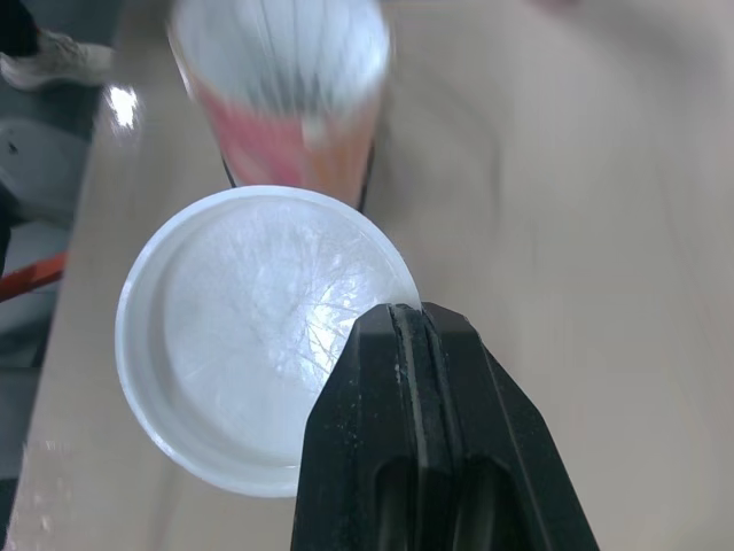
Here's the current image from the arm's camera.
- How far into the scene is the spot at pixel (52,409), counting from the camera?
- 210 mm
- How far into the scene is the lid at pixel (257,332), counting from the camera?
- 116 mm
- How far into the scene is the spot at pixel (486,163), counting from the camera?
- 282 mm
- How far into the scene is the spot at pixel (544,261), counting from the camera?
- 265 mm
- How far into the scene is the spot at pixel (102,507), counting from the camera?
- 200 mm
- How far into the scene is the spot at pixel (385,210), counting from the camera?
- 263 mm
